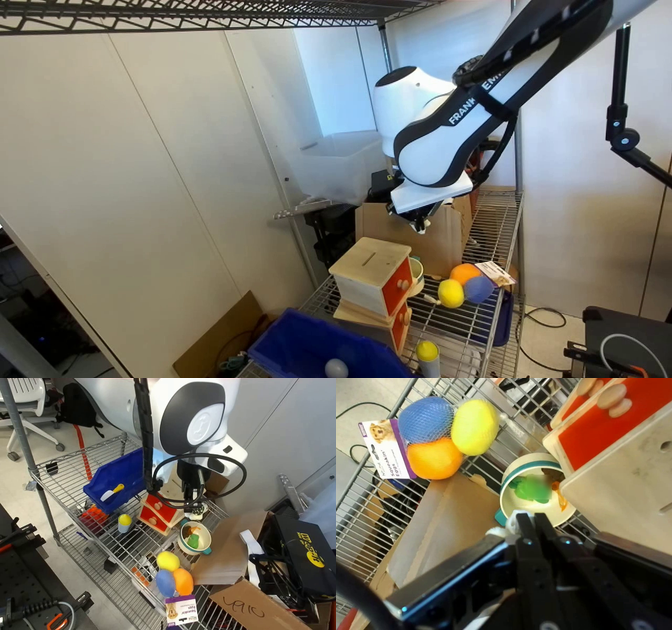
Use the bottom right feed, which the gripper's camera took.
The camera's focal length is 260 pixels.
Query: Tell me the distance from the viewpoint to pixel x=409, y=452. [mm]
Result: ~377 millimeters
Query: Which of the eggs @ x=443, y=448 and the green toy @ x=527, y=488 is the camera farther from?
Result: The green toy
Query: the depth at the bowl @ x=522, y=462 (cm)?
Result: ~39.3 centimeters
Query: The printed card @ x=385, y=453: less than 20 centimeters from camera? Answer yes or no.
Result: No
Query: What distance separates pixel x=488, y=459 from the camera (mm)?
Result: ~434 millimeters
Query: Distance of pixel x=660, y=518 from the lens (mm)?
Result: ~216 millimeters
